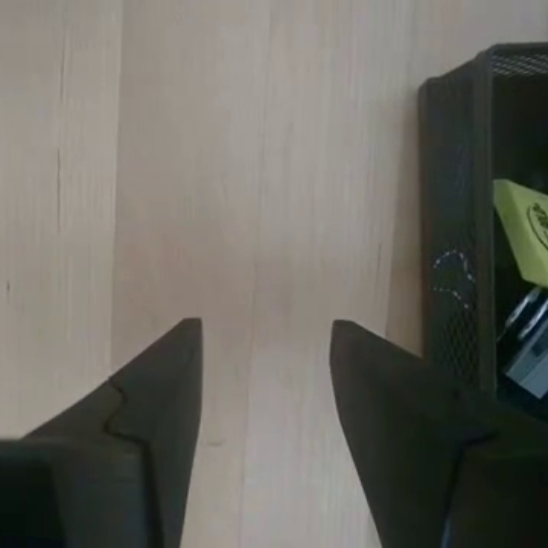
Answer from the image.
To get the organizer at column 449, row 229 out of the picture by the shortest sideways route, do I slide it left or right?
Right.
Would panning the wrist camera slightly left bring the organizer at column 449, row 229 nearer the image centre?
No.
